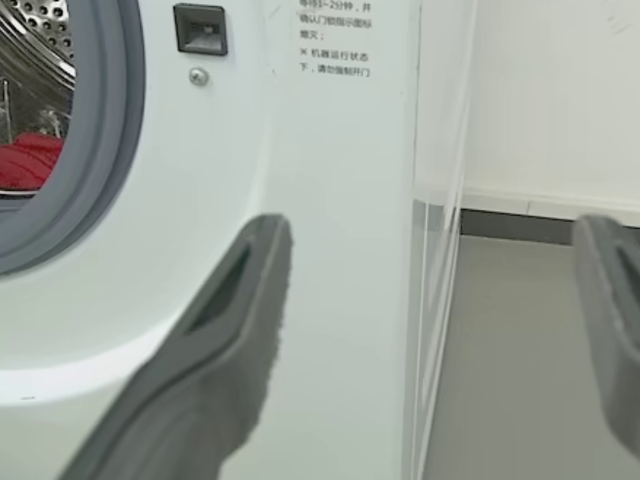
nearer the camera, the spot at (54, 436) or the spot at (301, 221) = The spot at (301, 221).
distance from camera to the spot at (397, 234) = 13.0 inches.
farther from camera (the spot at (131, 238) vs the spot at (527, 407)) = The spot at (527, 407).
